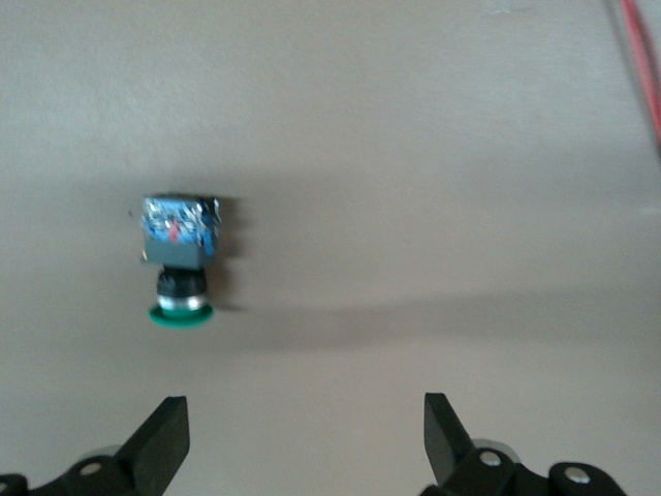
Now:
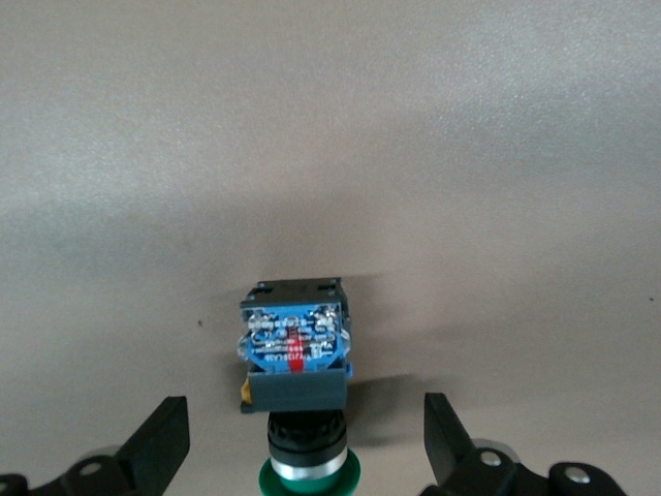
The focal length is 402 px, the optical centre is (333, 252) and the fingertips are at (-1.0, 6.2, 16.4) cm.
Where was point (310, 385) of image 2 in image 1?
[180, 252]
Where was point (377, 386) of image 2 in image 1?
[236, 273]
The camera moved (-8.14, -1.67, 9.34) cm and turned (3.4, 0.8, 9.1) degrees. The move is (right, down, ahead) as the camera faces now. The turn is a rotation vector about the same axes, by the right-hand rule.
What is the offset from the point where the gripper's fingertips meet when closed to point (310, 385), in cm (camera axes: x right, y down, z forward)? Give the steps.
Same point in image 1: (180, 252)
Lens distortion: small
With the camera's turn undone = (180, 252) rotated by (-3.4, -0.8, -9.1) degrees = (177, 301)
Parallax in x = 177 - 310 = -133 px
Pixels from centre = 177 - 333 = -156 px
Depth = (focal length * move right - pixels from centre * move ahead) / parallax = (402 * (-8.14) - (-156) * 9.34) / (-133) = (-3272.28 - (-1457.04)) / (-133) = -1815.24 / (-133) = 13.6 cm
Right of the camera = (x - centre x) * depth / focal length = (310 - 333) * 13.6 / 402 = -0.8 cm
Down from the camera = (y - centre y) * depth / focal length = (385 - 252) * 13.6 / 402 = 4.5 cm
From the fingertips = (right, down, depth) - fingertips = (-0.8, 4.5, 13.6) - (-1.0, 6.2, 16.4) = (0.2, -1.7, -2.8) cm
Would the fingertips close on that exact spot? no
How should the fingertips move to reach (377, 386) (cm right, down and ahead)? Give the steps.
Same point in image 1: (236, 273)
Lens distortion: small
With the camera's turn undone = (236, 273) rotated by (-3.4, -0.8, -9.1) degrees = (236, 313)
Parallax in x = 236 - 377 = -141 px
Pixels from centre = 236 - 333 = -97 px
Depth = (focal length * move right - pixels from centre * move ahead) / parallax = (402 * (-8.14) - (-97) * 9.34) / (-141) = (-3272.28 - (-905.98)) / (-141) = -2366.3 / (-141) = 16.8 cm
Right of the camera = (x - centre x) * depth / focal length = (377 - 333) * 16.8 / 402 = 1.8 cm
Down from the camera = (y - centre y) * depth / focal length = (386 - 252) * 16.8 / 402 = 5.6 cm
From the fingertips = (right, down, depth) - fingertips = (1.8, 5.6, 16.8) - (-1.0, 6.2, 16.4) = (2.8, -0.6, 0.4) cm
Would the fingertips close on that exact spot? maybe
